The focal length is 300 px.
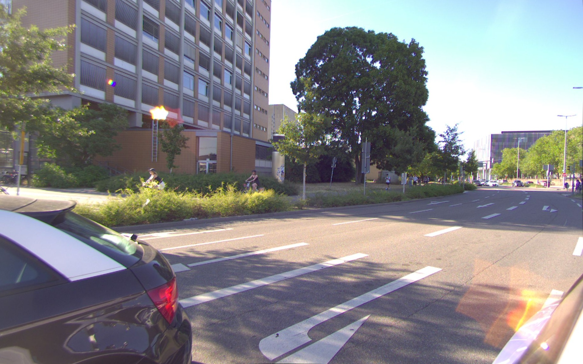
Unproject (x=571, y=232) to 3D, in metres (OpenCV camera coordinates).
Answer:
(8.15, 1.50, 8.67)

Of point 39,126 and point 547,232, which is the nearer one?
point 39,126

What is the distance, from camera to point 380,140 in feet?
102

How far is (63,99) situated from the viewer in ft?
85.9

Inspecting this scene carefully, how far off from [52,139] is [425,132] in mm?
35644

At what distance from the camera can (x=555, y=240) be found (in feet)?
24.7

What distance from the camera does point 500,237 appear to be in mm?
7799

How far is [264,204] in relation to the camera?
40.8 ft

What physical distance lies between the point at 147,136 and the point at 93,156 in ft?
15.3

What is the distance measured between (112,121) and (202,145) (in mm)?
7544

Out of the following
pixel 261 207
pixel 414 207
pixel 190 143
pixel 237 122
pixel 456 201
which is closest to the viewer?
pixel 261 207

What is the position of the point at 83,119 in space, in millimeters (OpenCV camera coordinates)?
(-16567, -4663, 24484)

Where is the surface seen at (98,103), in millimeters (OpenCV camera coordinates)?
(-18196, -6904, 28967)

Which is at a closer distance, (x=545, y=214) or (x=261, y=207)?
(x=261, y=207)

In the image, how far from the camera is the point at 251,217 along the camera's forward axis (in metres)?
11.6

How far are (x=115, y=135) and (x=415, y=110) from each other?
29957mm

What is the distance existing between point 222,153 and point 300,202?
47.9ft

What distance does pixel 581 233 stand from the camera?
8479mm

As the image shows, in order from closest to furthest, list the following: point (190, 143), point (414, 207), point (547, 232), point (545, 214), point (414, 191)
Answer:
point (547, 232) → point (545, 214) → point (414, 207) → point (414, 191) → point (190, 143)

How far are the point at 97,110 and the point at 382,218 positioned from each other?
81.3 feet

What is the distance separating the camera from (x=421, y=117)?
32404 mm

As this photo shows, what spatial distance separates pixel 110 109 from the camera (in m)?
25.4

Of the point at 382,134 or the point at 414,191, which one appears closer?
the point at 414,191
